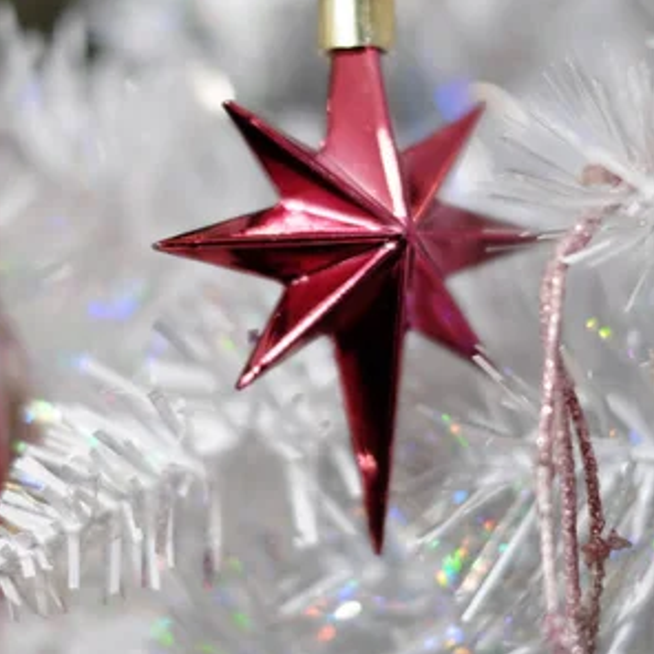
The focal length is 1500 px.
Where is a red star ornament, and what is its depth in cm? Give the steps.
Pixel: (356, 252)
Endpoints: (343, 54), (378, 549)
Size in pixels = sqrt((378 - 343)**2 + (549 - 54)**2) = 496 px
Physical size ~ 7.2 cm
Depth = focal length * physical size / size in pixels = 1500 * 7.2 / 496 = 21.8 cm
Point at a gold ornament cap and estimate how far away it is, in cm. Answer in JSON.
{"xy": [356, 7], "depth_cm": 22.8}
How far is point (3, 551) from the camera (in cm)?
19.7
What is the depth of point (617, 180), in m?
0.19
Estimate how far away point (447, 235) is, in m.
0.22
